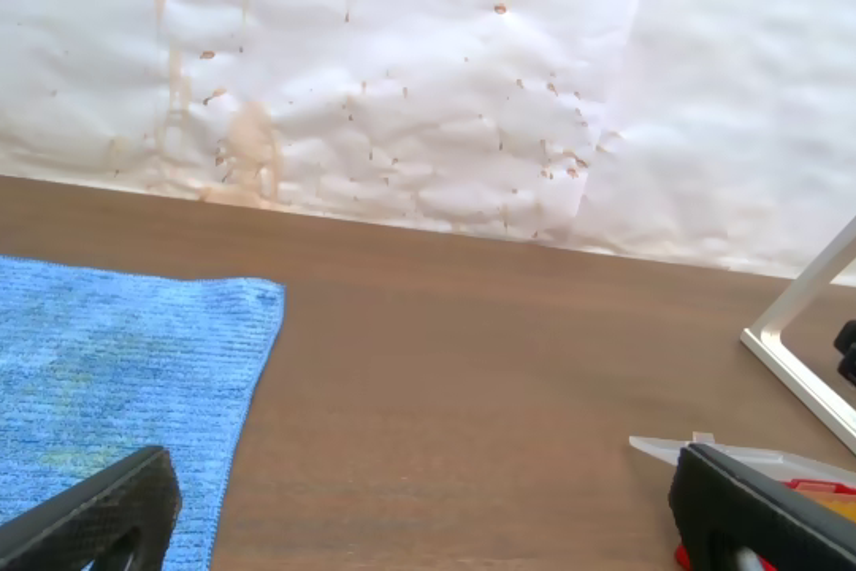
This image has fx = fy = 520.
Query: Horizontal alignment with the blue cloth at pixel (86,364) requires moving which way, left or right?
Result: In the photo, the blue cloth at pixel (86,364) is found to the left of the gripper.
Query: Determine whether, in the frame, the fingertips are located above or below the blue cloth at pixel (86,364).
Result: In the frame, the fingertips are below the blue cloth at pixel (86,364).
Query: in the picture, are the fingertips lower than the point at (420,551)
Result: No.
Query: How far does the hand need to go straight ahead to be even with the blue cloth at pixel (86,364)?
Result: The blue cloth at pixel (86,364) lies ahead of the gripper tips, along the gripper axis, by 19.5 cm.
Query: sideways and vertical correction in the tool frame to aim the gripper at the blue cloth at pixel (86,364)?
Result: The sideways and vertical offset from the gripper's axis to the blue cloth at pixel (86,364) is 23.0 cm left and 12.3 cm down.
